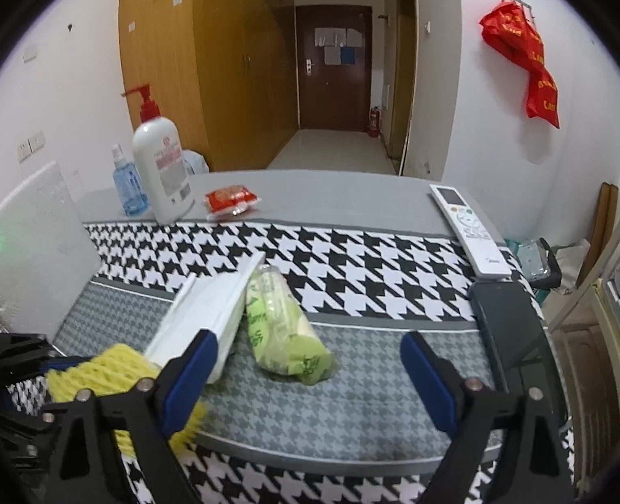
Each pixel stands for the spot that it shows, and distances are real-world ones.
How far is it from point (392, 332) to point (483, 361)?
8.6cm

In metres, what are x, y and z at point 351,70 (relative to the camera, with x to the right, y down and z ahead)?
(0.580, -2.558, 2.784)

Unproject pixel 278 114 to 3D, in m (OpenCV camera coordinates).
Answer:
(-0.346, -1.549, 2.473)

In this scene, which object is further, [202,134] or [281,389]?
[202,134]

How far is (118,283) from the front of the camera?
22.9 centimetres

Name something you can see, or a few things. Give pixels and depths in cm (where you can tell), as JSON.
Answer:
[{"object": "dark tablet-like slab", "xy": [506, 324], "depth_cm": 16.3}, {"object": "white remote control", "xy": [468, 229], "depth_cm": 25.3}, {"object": "red bag", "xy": [522, 57]}, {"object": "green plastic roll", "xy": [286, 332], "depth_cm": 14.7}]

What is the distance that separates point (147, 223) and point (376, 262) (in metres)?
0.329

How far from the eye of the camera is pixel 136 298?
21.3 centimetres

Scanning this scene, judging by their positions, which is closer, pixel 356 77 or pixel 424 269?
pixel 424 269

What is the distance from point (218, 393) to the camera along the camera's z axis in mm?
147

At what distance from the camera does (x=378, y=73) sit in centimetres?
273.0

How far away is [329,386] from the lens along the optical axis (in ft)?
0.500

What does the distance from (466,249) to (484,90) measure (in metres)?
1.073

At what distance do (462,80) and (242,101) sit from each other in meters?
1.483

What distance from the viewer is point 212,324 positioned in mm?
153

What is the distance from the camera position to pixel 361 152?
265.0cm

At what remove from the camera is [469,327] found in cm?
17.8

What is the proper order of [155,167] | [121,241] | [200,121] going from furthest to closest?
[200,121] → [121,241] → [155,167]
